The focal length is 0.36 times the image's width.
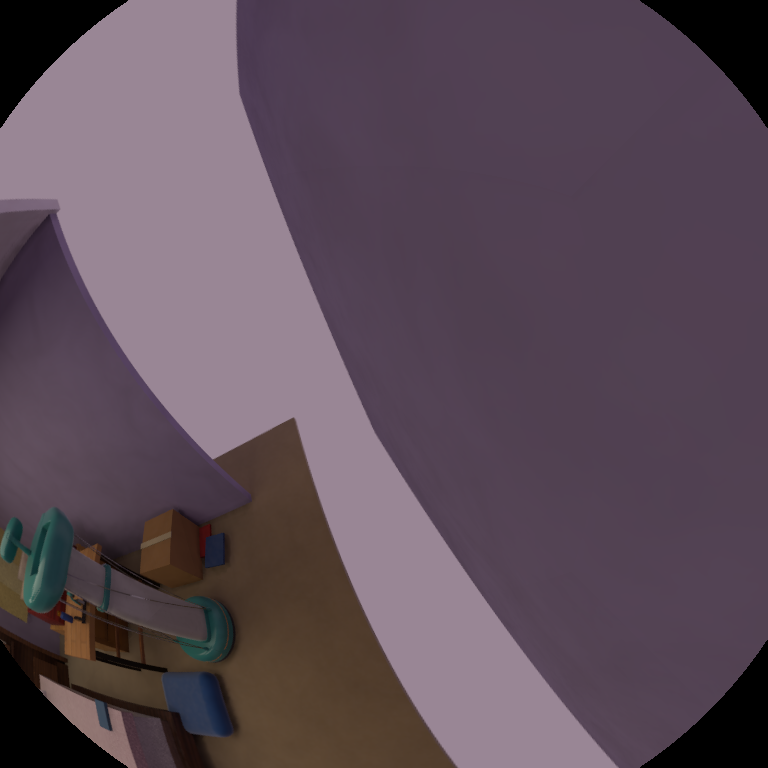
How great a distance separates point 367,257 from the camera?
1.491 feet

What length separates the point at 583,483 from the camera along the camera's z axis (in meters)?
0.198

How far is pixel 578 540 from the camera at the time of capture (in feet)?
0.746

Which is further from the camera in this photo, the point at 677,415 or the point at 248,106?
the point at 248,106

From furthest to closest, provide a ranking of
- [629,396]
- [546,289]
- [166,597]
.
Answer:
[166,597]
[546,289]
[629,396]

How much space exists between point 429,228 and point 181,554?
2.609 meters

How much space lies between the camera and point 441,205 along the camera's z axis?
210mm

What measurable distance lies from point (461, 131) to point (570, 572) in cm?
50.2

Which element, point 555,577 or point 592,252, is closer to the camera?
point 592,252

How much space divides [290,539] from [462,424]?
76.35 inches

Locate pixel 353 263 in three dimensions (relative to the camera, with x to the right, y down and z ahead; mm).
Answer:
(-65, -255, 549)

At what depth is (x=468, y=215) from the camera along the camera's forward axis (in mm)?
188

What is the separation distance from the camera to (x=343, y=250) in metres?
0.568

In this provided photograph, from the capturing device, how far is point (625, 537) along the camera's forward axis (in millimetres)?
153

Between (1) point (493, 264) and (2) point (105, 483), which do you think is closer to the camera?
(1) point (493, 264)

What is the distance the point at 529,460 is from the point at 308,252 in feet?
3.677

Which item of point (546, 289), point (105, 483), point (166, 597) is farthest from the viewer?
point (105, 483)

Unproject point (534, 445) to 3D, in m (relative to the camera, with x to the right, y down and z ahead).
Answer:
(0.158, 0.064, 0.257)

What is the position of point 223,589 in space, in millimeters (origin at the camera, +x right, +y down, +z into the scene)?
(-1254, 1606, 1494)

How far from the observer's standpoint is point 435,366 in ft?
1.376

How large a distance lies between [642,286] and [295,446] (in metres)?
2.713

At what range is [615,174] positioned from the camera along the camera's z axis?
71mm

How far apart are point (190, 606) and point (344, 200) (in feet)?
7.414
